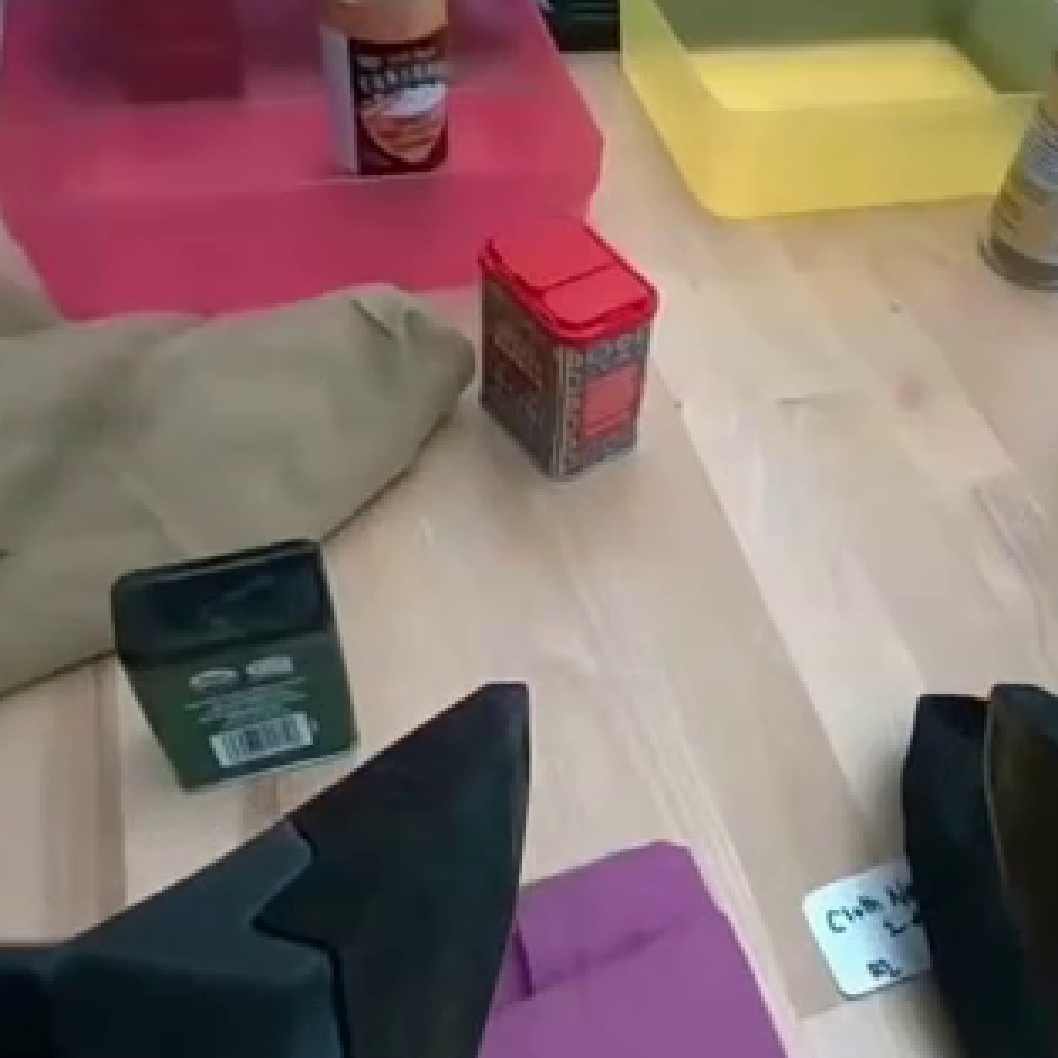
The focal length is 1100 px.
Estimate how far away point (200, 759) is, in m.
0.339
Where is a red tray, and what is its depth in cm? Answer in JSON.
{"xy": [75, 160], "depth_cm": 53.8}
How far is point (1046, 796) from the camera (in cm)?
8.9
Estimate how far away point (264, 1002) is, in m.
0.049
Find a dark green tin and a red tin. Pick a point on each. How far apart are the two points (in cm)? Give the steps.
Dark green tin: at (237, 665), depth ≈ 30.8 cm
Red tin: at (567, 338), depth ≈ 39.4 cm
Gap in the image plane ≈ 13.8 cm
Depth gap = 39.4 − 30.8 = 8.6 cm
Total distance = √(gap in the image plane² + depth gap²) = √(13.8² + 8.6²) = 16.3 cm
